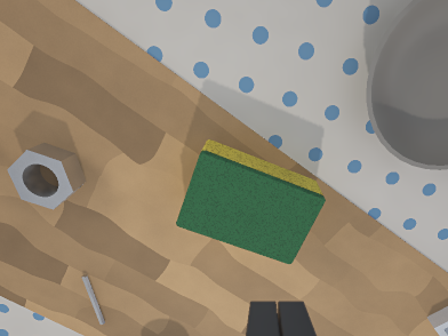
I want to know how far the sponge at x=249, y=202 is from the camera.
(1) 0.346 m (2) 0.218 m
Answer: 2
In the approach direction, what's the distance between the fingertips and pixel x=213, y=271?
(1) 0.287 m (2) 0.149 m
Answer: 2
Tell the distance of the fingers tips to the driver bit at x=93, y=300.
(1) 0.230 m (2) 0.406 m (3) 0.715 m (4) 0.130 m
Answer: 1
